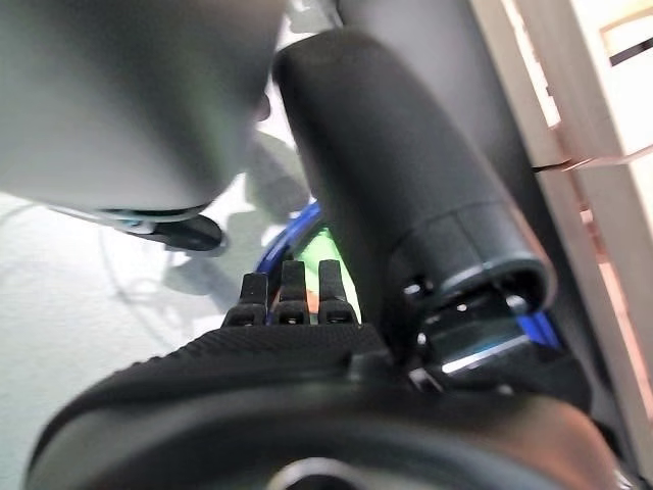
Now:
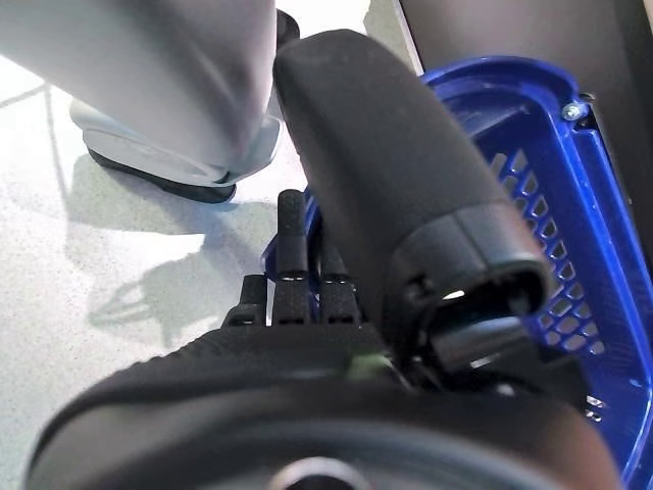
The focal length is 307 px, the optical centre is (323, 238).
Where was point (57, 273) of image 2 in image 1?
[85, 317]
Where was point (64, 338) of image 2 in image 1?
[93, 369]
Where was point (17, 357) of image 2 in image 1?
[58, 386]
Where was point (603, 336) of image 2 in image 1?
hidden
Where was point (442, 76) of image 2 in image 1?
hidden
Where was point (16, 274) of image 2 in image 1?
[53, 320]
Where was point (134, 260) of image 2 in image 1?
[144, 303]
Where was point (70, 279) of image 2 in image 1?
[95, 321]
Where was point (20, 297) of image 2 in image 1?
[58, 339]
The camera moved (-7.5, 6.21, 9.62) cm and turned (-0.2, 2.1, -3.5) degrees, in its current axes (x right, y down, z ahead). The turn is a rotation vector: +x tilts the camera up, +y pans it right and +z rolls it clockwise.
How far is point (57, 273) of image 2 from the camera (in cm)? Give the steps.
Match in image 1: (85, 317)
Lens distortion: small
With the camera's turn undone = (85, 317) rotated by (0.2, -2.1, 3.5) degrees = (62, 303)
Disparity in y = 303 − 273 = 30 px
Pixels from centre = 303 − 238 = 65 px
Depth = (focal length × move down − pixels from centre × move ahead) ÷ disparity = (307 × 6.21 − 65 × 9.62) ÷ 30 = (1906.47 − 625.3) ÷ 30 = 1281.17 ÷ 30 = 42.7 cm
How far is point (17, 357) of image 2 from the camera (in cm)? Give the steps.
Match in image 1: (58, 386)
Lens distortion: small
With the camera's turn undone = (58, 386) rotated by (0.2, -2.1, 3.5) degrees = (29, 372)
Disparity in y = 372 − 357 = 15 px
Pixels from centre = 372 − 238 = 134 px
Depth = (focal length × move down − pixels from centre × move ahead) ÷ disparity = (307 × 6.21 − 134 × 9.62) ÷ 15 = (1906.47 − 1289.08) ÷ 15 = 617.39 ÷ 15 = 41.2 cm
